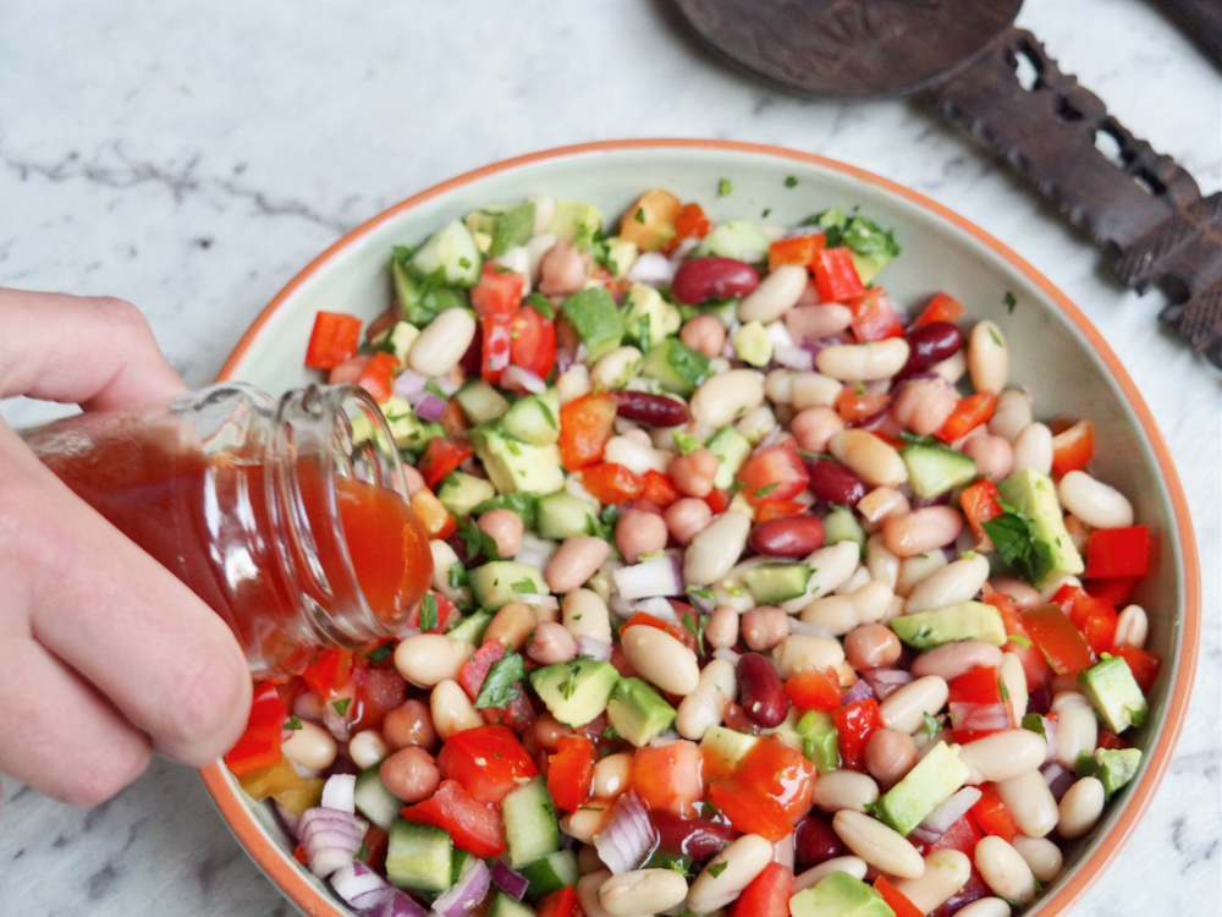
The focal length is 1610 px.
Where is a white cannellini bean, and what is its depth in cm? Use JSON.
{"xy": [863, 360], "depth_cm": 34.4}
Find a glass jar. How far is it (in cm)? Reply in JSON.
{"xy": [260, 511], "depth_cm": 25.6}
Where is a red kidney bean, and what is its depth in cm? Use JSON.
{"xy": [650, 408], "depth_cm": 33.6}
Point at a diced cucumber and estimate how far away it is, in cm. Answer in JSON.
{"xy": [529, 823], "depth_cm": 29.5}
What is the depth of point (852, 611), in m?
0.319
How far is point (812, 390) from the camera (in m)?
0.345
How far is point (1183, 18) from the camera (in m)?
0.419
